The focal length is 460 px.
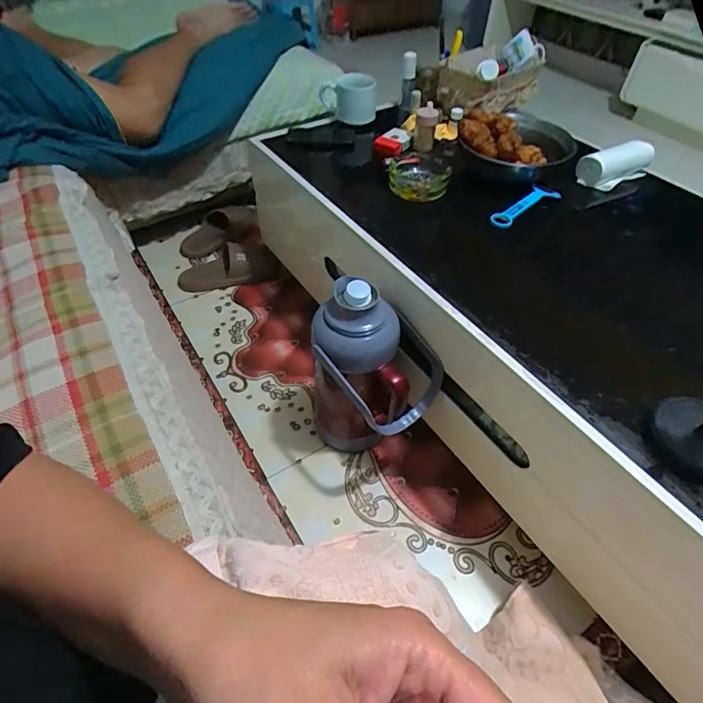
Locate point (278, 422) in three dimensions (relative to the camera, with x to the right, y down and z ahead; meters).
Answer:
(-0.162, 0.157, 1.015)

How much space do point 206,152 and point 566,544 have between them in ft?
4.09

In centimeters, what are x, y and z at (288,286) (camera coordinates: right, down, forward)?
(-18.1, -18.8, 132.1)

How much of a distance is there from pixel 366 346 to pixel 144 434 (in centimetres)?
35.9

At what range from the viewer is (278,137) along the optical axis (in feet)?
3.75

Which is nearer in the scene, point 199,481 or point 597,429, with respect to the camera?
point 199,481

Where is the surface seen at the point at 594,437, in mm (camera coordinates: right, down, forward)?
(310, 109, 583)

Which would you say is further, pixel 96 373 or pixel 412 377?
pixel 412 377

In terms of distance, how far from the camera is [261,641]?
0.15 metres

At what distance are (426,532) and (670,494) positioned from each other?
17.26 inches

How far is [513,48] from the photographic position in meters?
1.16

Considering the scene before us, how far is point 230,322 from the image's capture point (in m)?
1.19

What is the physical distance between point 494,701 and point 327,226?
1500mm

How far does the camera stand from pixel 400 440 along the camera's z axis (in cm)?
97.5

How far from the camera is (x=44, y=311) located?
0.64 meters

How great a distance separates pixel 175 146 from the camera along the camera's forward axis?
118.5 centimetres

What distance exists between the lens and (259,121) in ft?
4.49

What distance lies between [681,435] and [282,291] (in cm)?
100.8

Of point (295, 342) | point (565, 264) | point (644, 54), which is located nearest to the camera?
point (565, 264)

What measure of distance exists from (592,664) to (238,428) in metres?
0.74

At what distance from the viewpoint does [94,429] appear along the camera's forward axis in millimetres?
543

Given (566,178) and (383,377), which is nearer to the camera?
(383,377)

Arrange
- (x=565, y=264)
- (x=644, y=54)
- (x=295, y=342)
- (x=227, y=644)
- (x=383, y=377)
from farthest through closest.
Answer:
(x=644, y=54)
(x=295, y=342)
(x=565, y=264)
(x=383, y=377)
(x=227, y=644)
